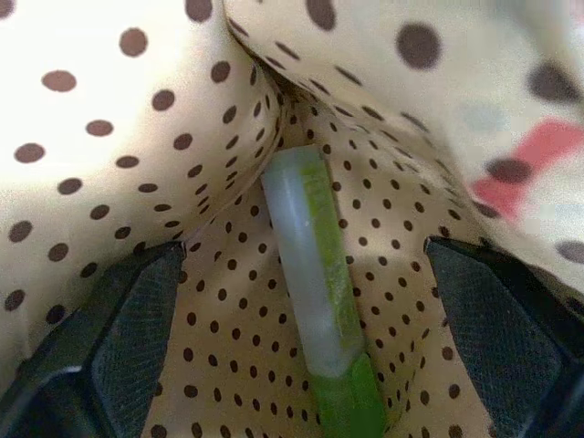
Of the green marker at (x=310, y=265) and pixel (x=156, y=147), the one farther from the camera is the green marker at (x=310, y=265).
The straight-line distance between pixel (x=209, y=209) and the green marker at (x=310, y=265) is 1.6in.
distance from pixel (x=92, y=203) to pixel (x=32, y=179) is roughly 0.5in
The nearer to the camera, of pixel (x=90, y=183) and pixel (x=307, y=347), is pixel (x=90, y=183).
Pixel (x=32, y=179) has a depth from the camera of 2.5in.
Pixel (x=92, y=203) appears at a camera distance of 2.9in.
